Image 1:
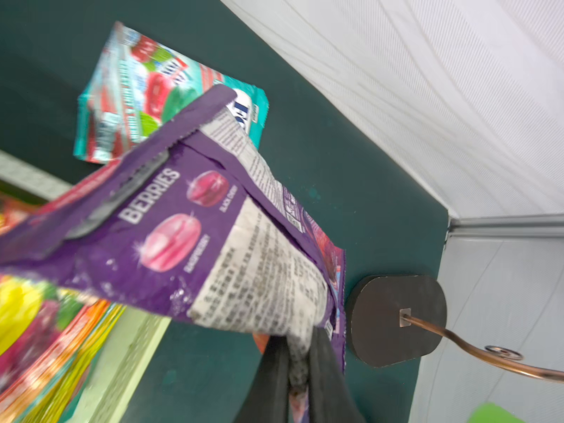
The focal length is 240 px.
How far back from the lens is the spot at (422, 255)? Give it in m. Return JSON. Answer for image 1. {"result_m": 0.443}
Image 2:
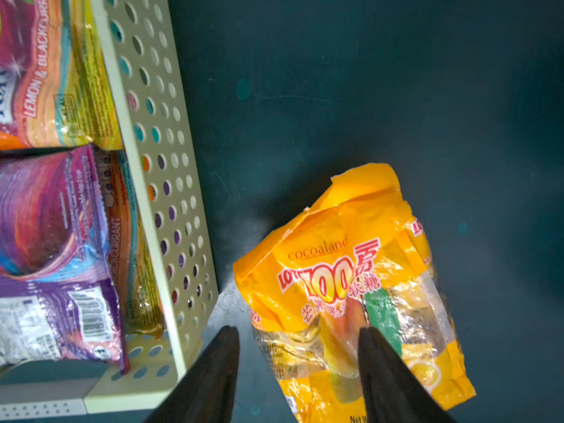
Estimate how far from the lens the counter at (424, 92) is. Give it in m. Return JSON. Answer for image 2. {"result_m": 0.180}
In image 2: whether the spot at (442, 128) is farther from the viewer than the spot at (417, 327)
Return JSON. {"result": true}
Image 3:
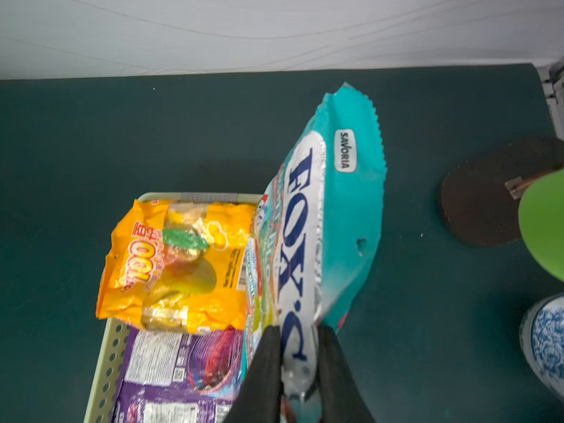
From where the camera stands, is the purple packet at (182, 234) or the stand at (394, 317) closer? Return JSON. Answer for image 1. {"result": "purple packet"}
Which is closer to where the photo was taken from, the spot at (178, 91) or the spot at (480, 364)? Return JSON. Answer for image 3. {"result": "spot at (480, 364)"}
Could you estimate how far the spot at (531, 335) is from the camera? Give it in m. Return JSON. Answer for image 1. {"result_m": 0.362}
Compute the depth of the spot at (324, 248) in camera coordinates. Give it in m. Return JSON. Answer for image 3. {"result_m": 0.075}
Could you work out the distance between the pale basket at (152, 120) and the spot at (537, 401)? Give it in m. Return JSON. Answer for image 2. {"result_m": 0.406}
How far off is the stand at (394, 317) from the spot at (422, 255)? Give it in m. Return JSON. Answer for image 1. {"result_m": 0.142}
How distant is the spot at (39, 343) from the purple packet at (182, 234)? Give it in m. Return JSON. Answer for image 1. {"result_m": 0.197}
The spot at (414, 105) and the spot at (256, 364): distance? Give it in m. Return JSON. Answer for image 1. {"result_m": 0.377}
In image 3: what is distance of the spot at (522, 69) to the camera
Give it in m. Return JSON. {"result_m": 0.397}
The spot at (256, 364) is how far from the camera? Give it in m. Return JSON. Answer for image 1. {"result_m": 0.293}
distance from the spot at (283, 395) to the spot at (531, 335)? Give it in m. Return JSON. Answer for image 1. {"result_m": 0.516}
